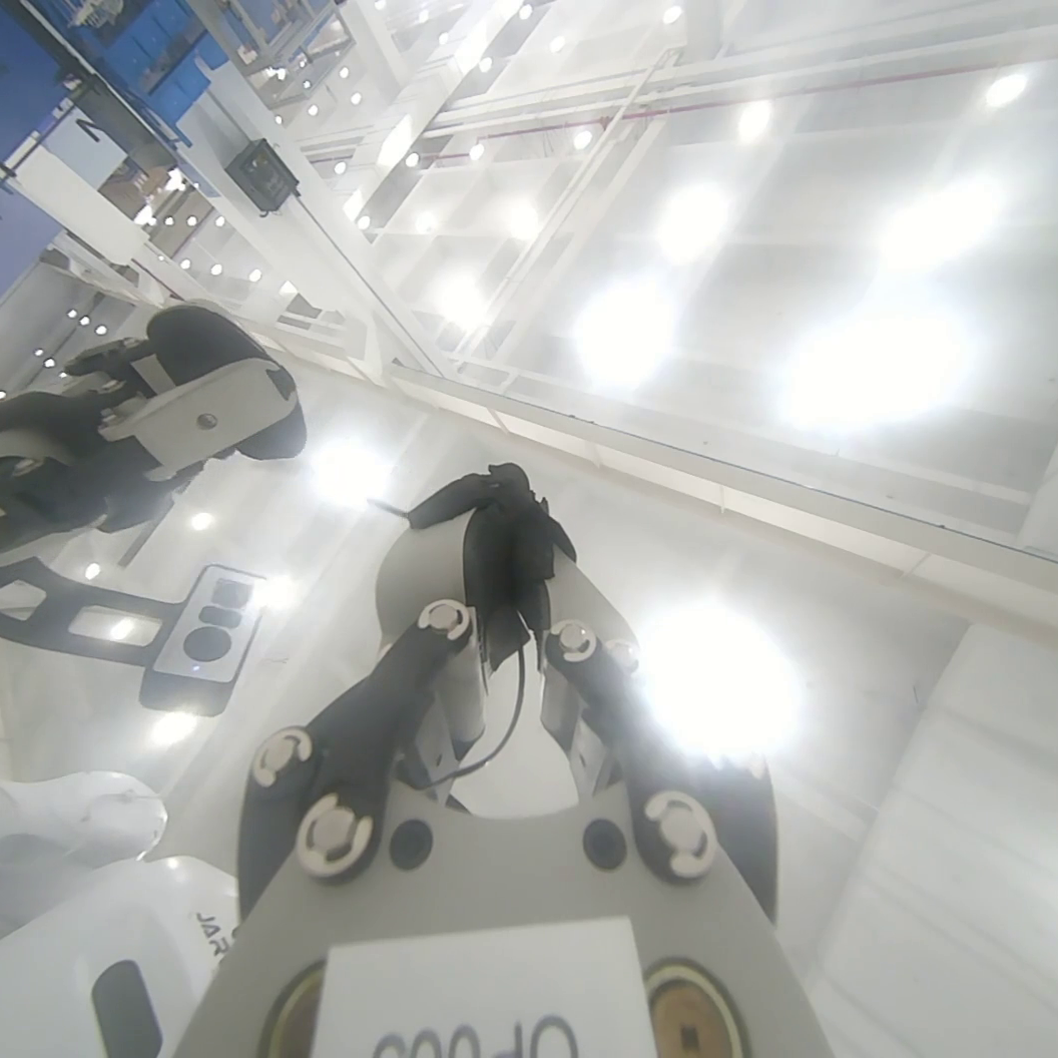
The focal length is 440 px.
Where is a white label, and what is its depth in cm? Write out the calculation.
Pixel: (563, 990)
Edges: (324, 987), (643, 987)
Size in the image = 643 - 324 = 319 px
Physical size ≈ 3.6 cm
Depth = focal length * physical size / size in the image = 440 * 3.6 / 319 = 5.0 cm
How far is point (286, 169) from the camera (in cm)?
240.4
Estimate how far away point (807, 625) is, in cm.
264.5
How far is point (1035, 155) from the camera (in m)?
2.714
